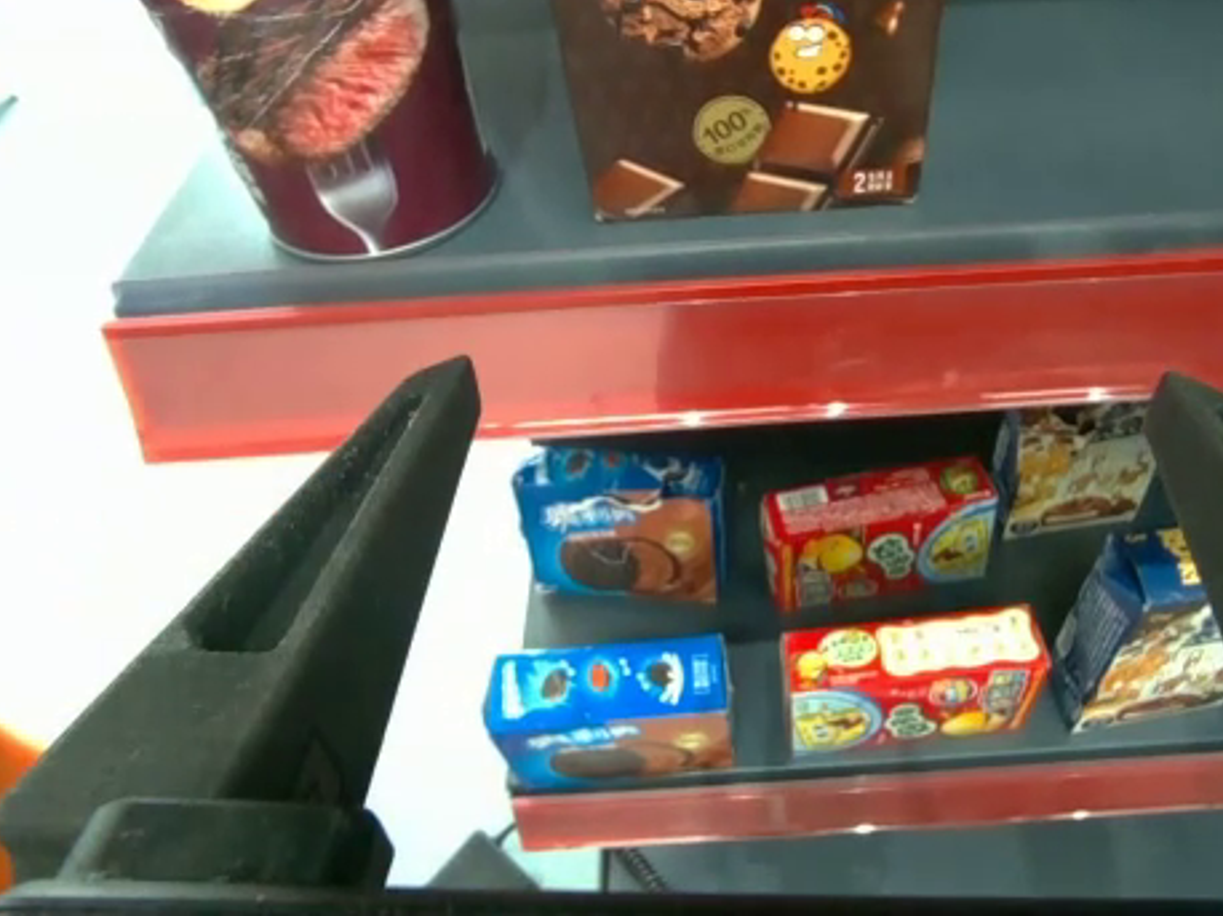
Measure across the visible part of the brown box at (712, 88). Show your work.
Actual span ≈ 8.5 cm
Edges: (570, 88), (930, 88)
Span in the image = 930 − 570 = 360 px
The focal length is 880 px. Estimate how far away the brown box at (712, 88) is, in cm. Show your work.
Depth = focal length × actual span / span in the image = 880 × 8.5 / 360 = 20.8 cm
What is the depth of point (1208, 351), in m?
0.229
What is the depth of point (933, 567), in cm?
57.4
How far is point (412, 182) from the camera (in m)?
0.220
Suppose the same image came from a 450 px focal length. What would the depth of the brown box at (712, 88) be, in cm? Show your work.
Depth = focal length × actual span / span in the image = 450 × 8.5 / 360 = 10.6 cm
